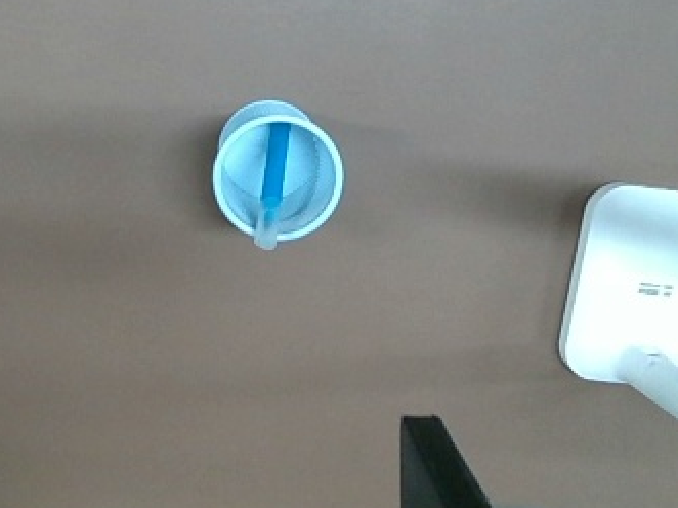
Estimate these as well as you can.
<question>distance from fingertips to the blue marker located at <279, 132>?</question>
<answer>The blue marker located at <279, 132> is 430 millimeters away.</answer>
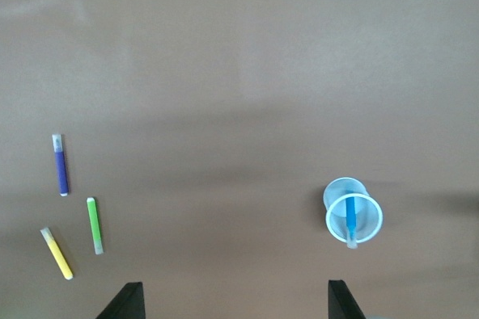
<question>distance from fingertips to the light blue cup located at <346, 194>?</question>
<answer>The light blue cup located at <346, 194> is 390 millimeters away.</answer>
